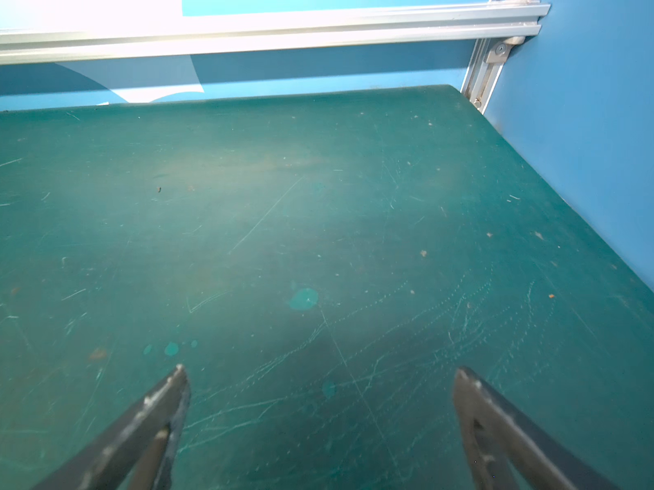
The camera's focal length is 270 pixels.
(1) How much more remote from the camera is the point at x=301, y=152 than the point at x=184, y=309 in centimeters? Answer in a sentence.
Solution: The point at x=301, y=152 is 12.7 cm farther back.
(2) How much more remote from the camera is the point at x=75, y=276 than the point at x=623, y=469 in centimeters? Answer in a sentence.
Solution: The point at x=75, y=276 is 5.7 cm farther back.
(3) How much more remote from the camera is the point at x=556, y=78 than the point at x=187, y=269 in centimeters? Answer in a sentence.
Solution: The point at x=556, y=78 is 11.1 cm farther back.
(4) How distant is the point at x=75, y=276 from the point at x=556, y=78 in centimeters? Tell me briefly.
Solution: approx 51.1 cm
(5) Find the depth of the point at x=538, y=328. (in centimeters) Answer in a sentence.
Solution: I'd estimate 19.0 cm.
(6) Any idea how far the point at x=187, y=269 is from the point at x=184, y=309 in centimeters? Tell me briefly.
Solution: approx 3.4 cm
